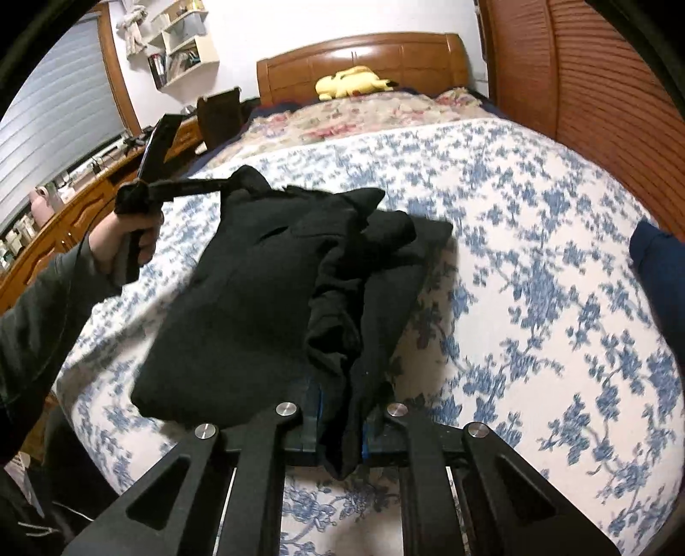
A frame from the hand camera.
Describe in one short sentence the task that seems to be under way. A piece of dark clothing is being folded on a bed with hand-held grippers.
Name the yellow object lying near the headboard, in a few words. a plush toy
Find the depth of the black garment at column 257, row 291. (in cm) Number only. 16.3
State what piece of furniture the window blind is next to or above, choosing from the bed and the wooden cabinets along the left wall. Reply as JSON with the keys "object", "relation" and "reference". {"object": "window blind", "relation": "above", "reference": "wooden cabinets along the left wall"}
